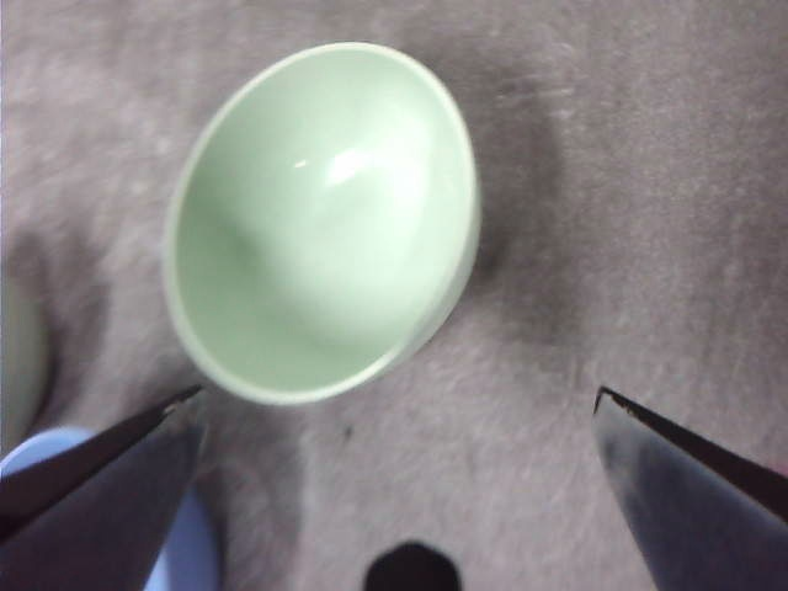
<question>Measure the sideways offset of the green bowl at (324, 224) from the jaws. In cm, please. No need to be exact.</question>
<answer>left 4</answer>
<question>Would the gripper still be short of the green bowl after advancing 8 cm in the direction it points? True or false?</question>
<answer>True</answer>
